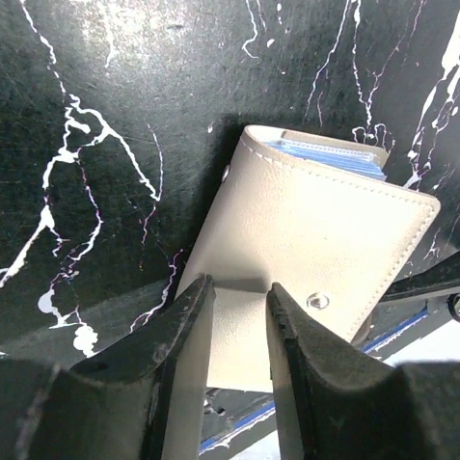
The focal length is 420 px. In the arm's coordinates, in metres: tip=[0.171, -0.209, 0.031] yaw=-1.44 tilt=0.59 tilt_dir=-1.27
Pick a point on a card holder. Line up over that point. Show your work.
Card holder: at (316, 229)
Going straight down, the gripper lands at: (235, 285)
Offset right in the image ~ 0.025 m
Offset up in the image ~ 0.023 m
Image right, in the arm's axes = (cos(yaw), sin(yaw)) = (cos(-1.44), sin(-1.44)) = (0.130, -0.991)
Image up, in the arm's axes = (-sin(yaw), cos(yaw)) = (0.991, 0.130)
Move = offset right * image right + offset up * image up = 0.025 * (0.130, -0.991) + 0.023 * (0.991, 0.130) = (0.026, -0.022) m
Target = tip + move = (0.171, -0.209) + (0.026, -0.022) = (0.197, -0.231) m
Length of the move = sqrt(0.026**2 + (-0.022)**2) = 0.034 m
Lined up before moving (within 0.02 m)? 0.034 >= 0.02, so no
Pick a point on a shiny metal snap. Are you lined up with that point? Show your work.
Shiny metal snap: at (316, 301)
Going straight down, the gripper lands at: (235, 285)
Offset right in the image ~ 0.026 m
Offset up in the image ~ -0.010 m
Image right, in the arm's axes = (cos(yaw), sin(yaw)) = (cos(-1.44), sin(-1.44)) = (0.130, -0.991)
Image up, in the arm's axes = (-sin(yaw), cos(yaw)) = (0.991, 0.130)
Move = offset right * image right + offset up * image up = 0.026 * (0.130, -0.991) + (-0.010) * (0.991, 0.130) = (-0.007, -0.027) m
Target = tip + move = (0.171, -0.209) + (-0.007, -0.027) = (0.164, -0.236) m
Length of the move = sqrt((-0.007)**2 + (-0.027)**2) = 0.028 m
Lined up (within 0.02 m)? 0.028 >= 0.02, so no
